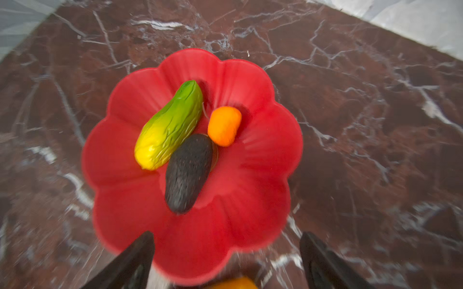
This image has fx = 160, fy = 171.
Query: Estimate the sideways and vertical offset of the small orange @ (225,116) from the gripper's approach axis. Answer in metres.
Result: Move 0.003 m to the right and 0.025 m up.
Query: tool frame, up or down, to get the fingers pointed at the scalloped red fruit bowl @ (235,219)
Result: You'd move down.
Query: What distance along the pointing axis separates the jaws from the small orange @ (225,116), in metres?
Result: 0.135 m from the fingertips.
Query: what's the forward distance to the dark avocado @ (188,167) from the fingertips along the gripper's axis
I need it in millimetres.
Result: Still 94 mm.
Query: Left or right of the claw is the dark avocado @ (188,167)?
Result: It's left for the dark avocado @ (188,167).
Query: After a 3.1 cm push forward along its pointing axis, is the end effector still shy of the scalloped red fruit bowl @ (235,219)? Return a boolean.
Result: true
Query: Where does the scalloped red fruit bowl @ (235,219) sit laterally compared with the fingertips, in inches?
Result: 0.5 in to the right or so.
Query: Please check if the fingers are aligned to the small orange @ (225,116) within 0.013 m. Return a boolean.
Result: false
